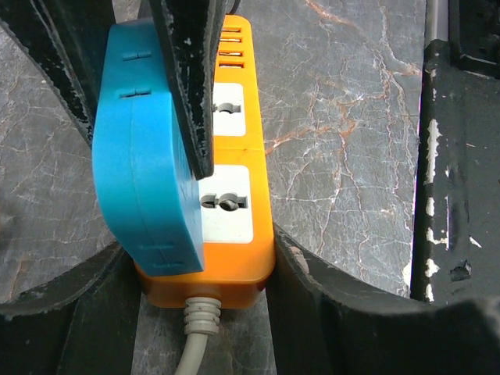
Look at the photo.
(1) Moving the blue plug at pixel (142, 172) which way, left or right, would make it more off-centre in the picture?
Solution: left
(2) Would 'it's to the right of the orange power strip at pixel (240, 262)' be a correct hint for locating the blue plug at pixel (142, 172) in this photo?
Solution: no
